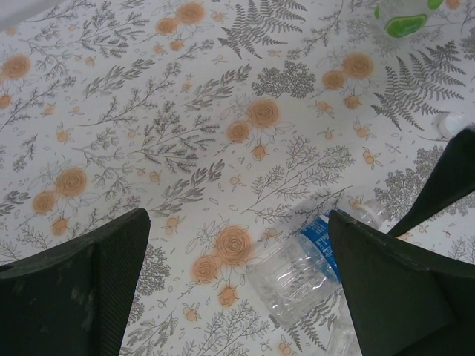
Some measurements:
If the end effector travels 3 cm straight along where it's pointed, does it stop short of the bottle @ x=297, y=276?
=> Yes
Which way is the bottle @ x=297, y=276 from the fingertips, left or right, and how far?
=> 0.070 m to the right
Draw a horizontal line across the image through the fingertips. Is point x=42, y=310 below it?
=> Yes
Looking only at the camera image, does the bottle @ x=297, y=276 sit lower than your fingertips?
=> Yes
